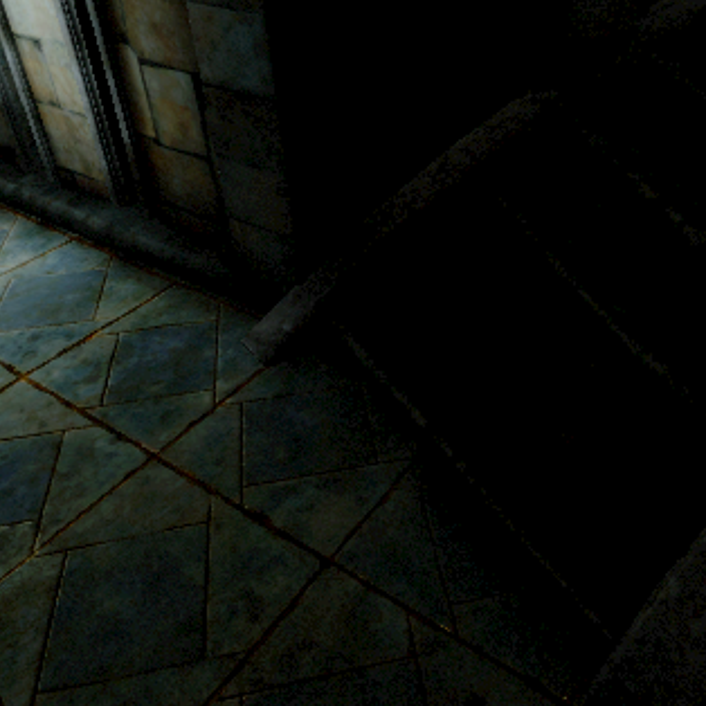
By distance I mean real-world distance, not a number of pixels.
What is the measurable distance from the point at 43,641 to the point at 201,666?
549mm

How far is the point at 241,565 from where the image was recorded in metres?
2.75

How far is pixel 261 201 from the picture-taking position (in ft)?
11.6

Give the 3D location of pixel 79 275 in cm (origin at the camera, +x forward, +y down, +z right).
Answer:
(436, -47, -155)

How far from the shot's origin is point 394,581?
2.63 metres

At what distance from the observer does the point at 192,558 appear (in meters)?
2.79

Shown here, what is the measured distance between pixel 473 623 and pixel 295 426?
1.18 metres

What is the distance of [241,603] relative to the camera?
2.63 metres

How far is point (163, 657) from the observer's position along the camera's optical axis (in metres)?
2.52

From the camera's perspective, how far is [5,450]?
3.31 metres

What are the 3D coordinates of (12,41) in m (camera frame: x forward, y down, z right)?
(4.44, -1.90, -2.02)

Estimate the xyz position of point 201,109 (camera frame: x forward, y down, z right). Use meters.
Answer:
(3.74, -1.28, -0.76)

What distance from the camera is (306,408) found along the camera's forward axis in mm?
3345

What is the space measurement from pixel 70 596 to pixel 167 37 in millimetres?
2571

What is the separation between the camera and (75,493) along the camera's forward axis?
309cm
